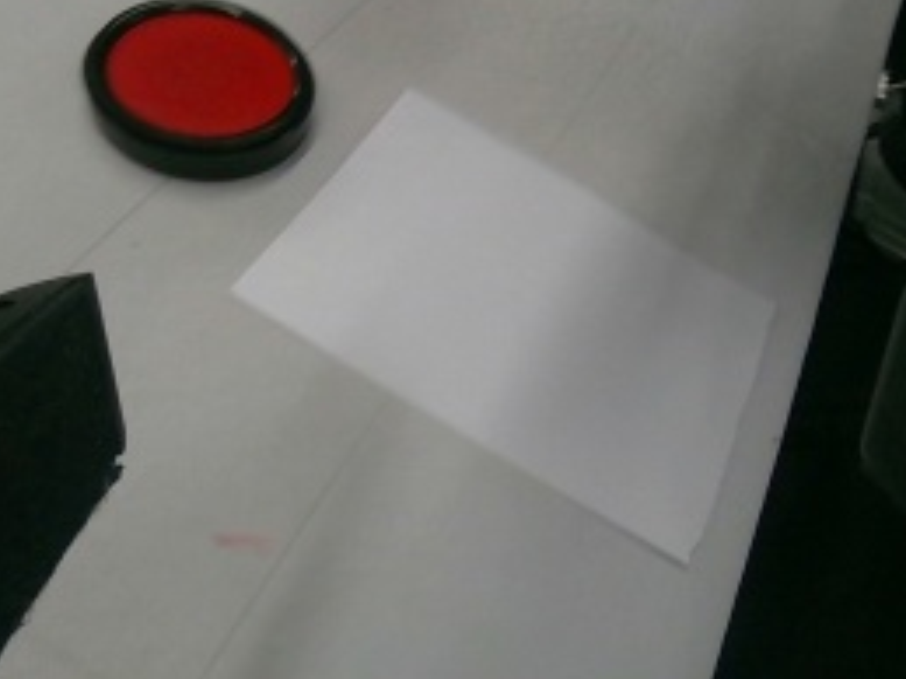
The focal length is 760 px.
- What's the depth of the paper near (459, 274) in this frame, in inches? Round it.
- 9 inches
